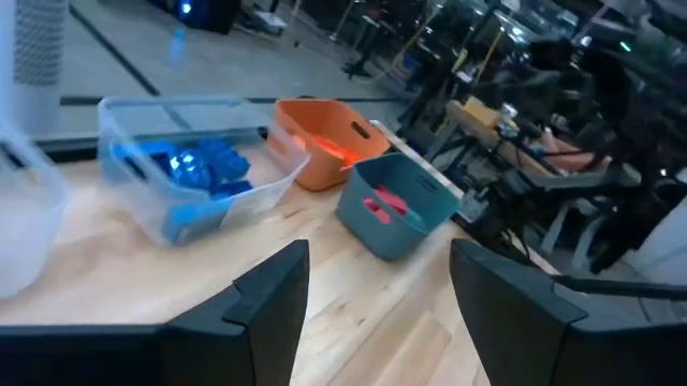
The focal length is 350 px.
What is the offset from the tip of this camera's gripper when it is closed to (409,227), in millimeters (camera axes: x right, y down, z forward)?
(70, 21, 332)

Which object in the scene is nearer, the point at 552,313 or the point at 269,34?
the point at 552,313

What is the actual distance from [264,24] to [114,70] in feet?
6.392

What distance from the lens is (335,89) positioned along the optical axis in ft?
11.549

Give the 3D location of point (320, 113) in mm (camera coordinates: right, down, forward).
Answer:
(-49, -155, 649)

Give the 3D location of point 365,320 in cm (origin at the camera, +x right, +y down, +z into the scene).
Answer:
(2.1, 14.0, 39.3)

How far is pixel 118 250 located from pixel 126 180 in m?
0.073

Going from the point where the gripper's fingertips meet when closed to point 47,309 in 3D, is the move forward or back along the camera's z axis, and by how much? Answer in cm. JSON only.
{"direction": "forward", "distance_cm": 13.9}

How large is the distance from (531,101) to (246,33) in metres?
3.634

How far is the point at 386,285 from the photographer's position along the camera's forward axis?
1.501 feet

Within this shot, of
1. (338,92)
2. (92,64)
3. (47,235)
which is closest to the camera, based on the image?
(47,235)

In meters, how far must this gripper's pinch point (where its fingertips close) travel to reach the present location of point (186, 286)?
0.266

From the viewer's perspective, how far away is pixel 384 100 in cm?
416.9

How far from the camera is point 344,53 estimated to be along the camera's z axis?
456.1cm

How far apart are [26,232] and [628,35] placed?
697mm

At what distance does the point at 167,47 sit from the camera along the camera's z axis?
2.431 meters

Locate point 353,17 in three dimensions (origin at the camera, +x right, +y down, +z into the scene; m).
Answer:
(0.086, -2.188, 4.234)

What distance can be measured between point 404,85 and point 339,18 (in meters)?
1.142

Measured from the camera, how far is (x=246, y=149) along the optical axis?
1.708 ft

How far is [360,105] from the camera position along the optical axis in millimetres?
3521

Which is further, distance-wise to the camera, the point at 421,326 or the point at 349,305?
the point at 421,326

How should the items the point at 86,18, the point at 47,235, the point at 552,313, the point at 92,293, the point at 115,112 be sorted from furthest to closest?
the point at 86,18, the point at 115,112, the point at 92,293, the point at 47,235, the point at 552,313

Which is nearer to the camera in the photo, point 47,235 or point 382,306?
point 47,235

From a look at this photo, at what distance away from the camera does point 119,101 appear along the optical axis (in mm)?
350

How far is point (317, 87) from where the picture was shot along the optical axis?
10.877ft

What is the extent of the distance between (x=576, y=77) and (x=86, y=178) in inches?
23.20

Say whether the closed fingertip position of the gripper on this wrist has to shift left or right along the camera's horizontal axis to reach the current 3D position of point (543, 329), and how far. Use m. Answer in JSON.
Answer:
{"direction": "right", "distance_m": 0.026}
